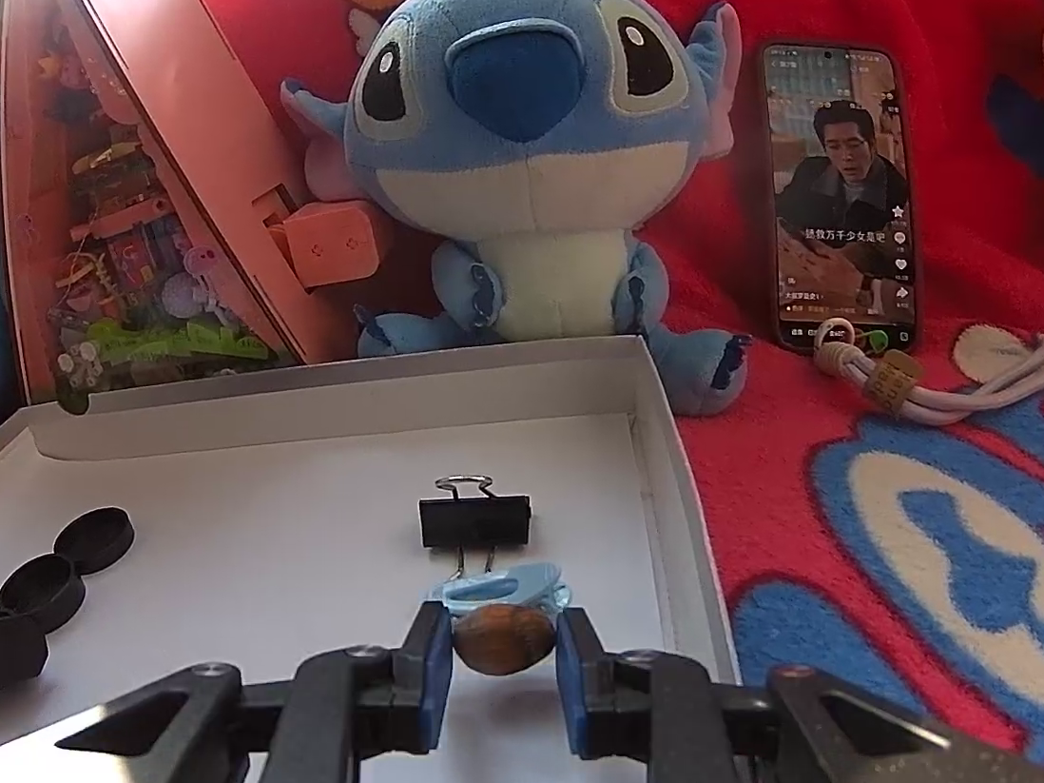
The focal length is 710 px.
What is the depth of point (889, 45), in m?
0.290
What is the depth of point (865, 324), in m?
0.313
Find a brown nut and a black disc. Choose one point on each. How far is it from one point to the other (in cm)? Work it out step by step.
Brown nut: at (496, 640), depth ≈ 13.8 cm
Black disc: at (100, 537), depth ≈ 23.7 cm
Offset across the image ≈ 15.1 cm
Depth offset = 23.7 - 13.8 = 9.9 cm
Distance = √(offset across the image² + depth offset²) = √(15.1² + 9.9²) = 18.1 cm
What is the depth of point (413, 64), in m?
0.233
